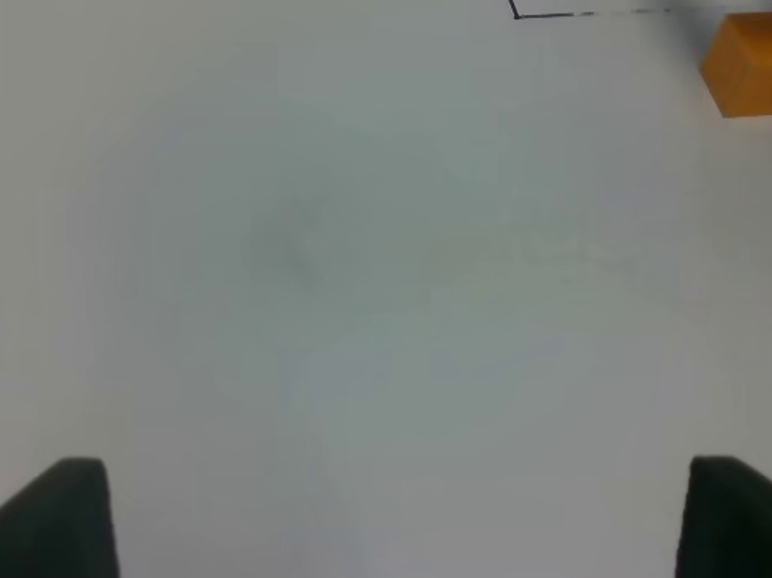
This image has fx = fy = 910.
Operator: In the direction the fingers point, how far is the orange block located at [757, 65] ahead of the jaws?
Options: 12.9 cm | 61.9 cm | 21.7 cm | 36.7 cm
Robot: 36.7 cm
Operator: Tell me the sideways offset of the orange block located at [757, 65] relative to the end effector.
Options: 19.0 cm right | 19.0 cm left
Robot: 19.0 cm right
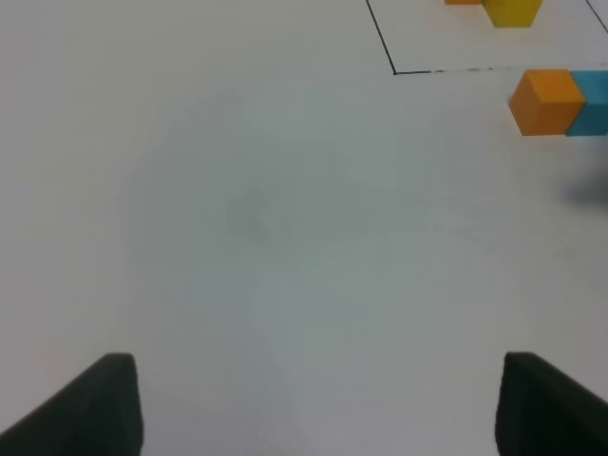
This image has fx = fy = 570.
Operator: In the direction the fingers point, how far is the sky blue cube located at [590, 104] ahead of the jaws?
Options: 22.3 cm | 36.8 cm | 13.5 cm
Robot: 36.8 cm
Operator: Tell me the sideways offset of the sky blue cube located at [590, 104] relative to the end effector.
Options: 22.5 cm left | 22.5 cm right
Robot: 22.5 cm right
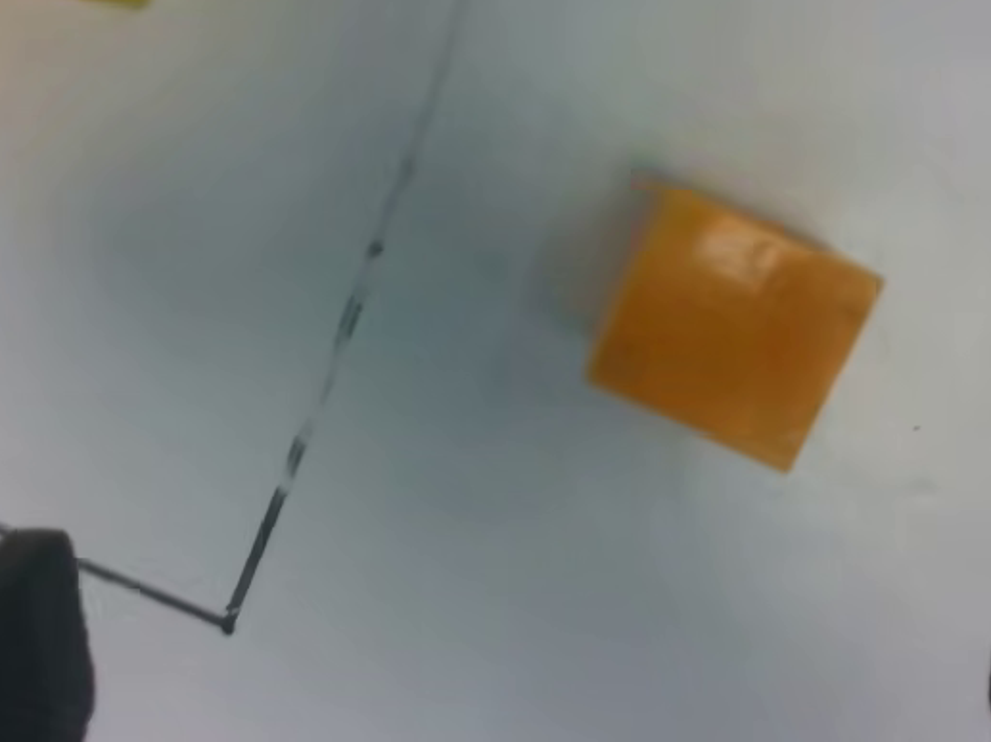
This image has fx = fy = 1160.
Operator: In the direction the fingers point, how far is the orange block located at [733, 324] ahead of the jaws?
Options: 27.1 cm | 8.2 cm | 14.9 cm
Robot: 8.2 cm
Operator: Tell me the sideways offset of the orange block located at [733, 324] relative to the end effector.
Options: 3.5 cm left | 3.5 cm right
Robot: 3.5 cm right
